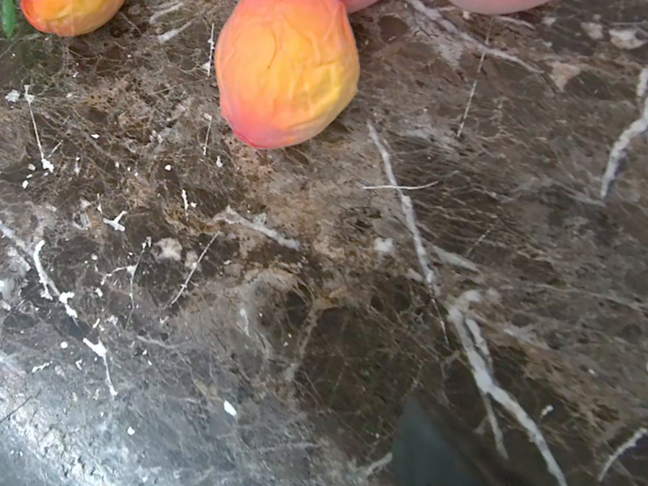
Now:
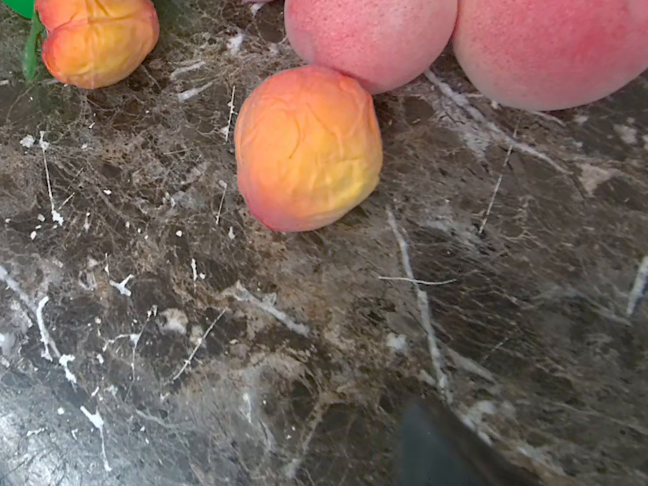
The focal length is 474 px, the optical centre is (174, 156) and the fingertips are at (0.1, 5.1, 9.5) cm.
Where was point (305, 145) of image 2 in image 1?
[282, 53]
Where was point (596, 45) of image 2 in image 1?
out of view
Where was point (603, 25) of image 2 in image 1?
out of view
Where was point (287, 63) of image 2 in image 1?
out of view
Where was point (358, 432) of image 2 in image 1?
[351, 332]
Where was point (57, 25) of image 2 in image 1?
out of view
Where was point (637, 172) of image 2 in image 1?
[605, 65]
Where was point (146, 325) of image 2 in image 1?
[141, 256]
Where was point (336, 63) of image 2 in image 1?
out of view
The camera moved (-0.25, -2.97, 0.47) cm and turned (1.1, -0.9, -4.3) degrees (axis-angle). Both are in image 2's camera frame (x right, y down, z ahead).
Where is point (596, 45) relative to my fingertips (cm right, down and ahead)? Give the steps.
In image 1: out of view, so can't triangulate
Depth by eye ≈ 19.5 cm
Right of the camera ≈ 17.4 cm
Down from the camera ≈ -4.3 cm
From the fingertips = (right, down, depth) - fingertips = (17.4, -4.3, 19.5) - (0.1, 5.1, 9.5) = (17.3, -9.4, 10.0) cm
Between the fingers? no
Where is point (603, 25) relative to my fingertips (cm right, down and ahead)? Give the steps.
In image 1: out of view, so can't triangulate
Depth by eye ≈ 19.2 cm
Right of the camera ≈ 17.4 cm
Down from the camera ≈ -5.0 cm
From the fingertips = (right, down, depth) - fingertips = (17.4, -5.0, 19.2) - (0.1, 5.1, 9.5) = (17.3, -10.1, 9.7) cm
Between the fingers? no
